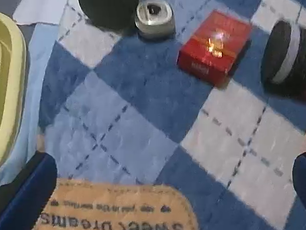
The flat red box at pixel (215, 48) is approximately 0.057 m in width.
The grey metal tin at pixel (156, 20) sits 0.314 m from the camera.
